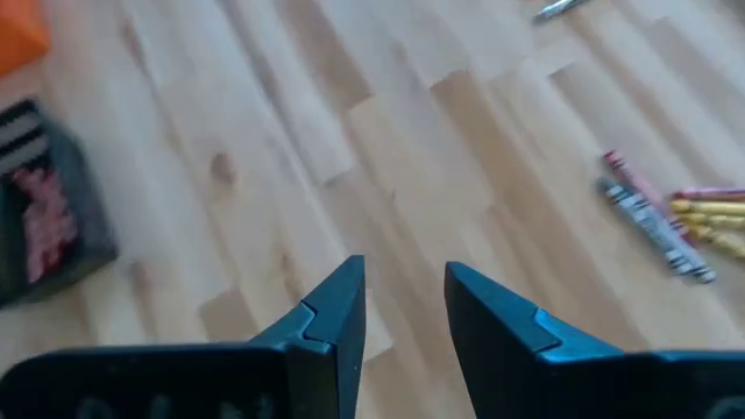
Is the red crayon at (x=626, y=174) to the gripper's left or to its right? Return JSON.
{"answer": "right"}

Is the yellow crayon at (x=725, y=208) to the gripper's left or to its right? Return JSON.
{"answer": "right"}

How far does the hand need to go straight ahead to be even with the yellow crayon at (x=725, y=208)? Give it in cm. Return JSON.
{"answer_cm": 16.5}

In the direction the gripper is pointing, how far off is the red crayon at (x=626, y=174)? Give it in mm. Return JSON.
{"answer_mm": 188}

